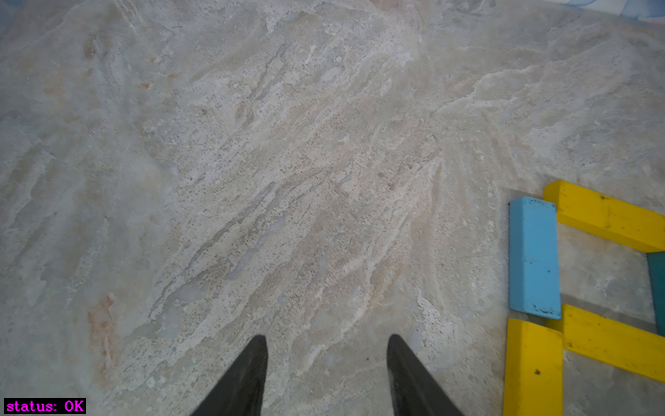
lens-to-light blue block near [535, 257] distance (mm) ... 183
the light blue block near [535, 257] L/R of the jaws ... right
